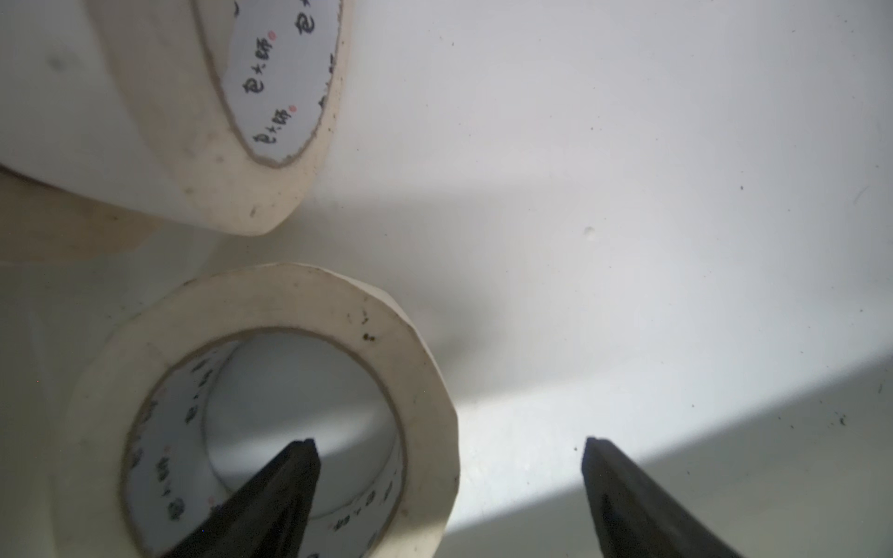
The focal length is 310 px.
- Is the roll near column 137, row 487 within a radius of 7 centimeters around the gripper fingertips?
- no
